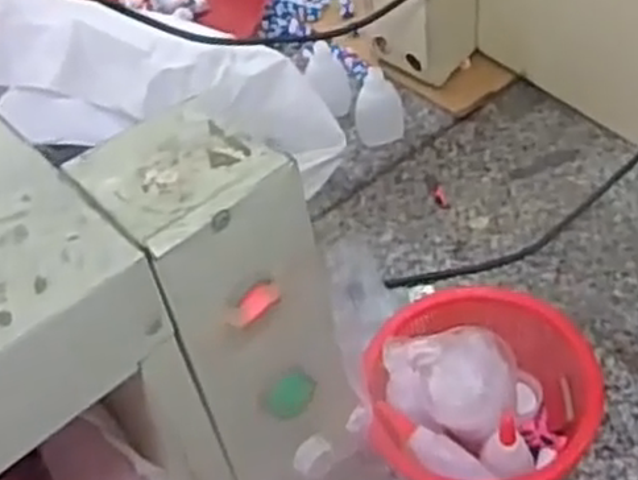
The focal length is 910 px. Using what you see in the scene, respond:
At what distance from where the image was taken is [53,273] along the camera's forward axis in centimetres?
40.0

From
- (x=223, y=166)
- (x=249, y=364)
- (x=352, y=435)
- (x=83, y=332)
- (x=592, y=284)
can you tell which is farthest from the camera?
(x=592, y=284)

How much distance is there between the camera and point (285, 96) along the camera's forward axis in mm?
798

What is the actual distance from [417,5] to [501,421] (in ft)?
1.355

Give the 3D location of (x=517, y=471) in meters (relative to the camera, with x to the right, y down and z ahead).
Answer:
(0.123, 0.140, 0.576)

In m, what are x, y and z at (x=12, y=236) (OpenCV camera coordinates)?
(-0.136, -0.003, 0.418)

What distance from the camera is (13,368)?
0.380 metres

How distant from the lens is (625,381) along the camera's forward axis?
65.5cm

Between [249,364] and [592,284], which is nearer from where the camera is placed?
[249,364]

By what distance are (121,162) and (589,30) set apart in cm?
50.7

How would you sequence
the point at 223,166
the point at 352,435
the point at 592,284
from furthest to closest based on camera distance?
the point at 592,284, the point at 352,435, the point at 223,166

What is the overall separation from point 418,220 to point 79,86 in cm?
31.7

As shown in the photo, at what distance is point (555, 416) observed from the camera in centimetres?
62.1

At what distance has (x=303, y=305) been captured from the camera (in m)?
0.490

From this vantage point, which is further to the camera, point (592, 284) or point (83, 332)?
point (592, 284)

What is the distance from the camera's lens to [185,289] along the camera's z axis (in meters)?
0.430

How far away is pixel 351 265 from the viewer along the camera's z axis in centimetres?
71.4

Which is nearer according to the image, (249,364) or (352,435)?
(249,364)

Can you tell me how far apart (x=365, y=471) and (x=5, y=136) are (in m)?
0.330

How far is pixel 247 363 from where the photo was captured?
491 millimetres

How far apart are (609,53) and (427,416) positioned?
1.268 feet

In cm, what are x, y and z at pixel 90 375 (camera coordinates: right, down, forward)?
(-9.9, 5.7, 41.3)

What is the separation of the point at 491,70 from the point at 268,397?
502 mm
